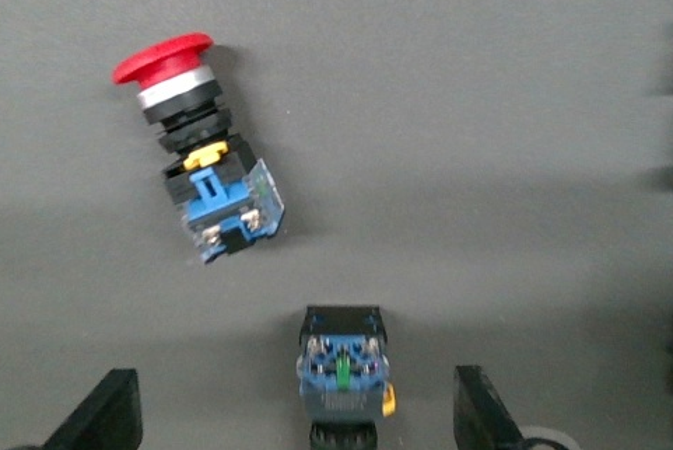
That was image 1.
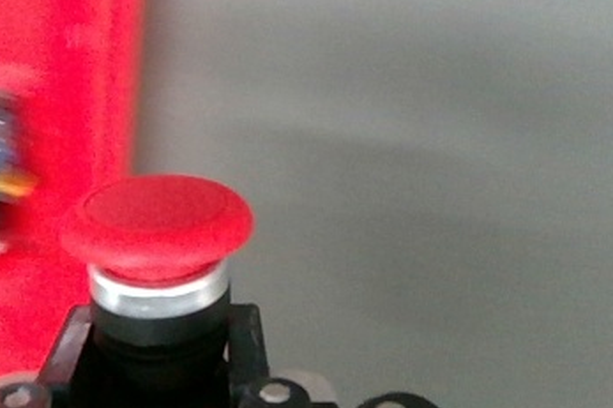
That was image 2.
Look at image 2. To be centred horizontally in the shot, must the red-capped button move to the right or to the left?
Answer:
Right.
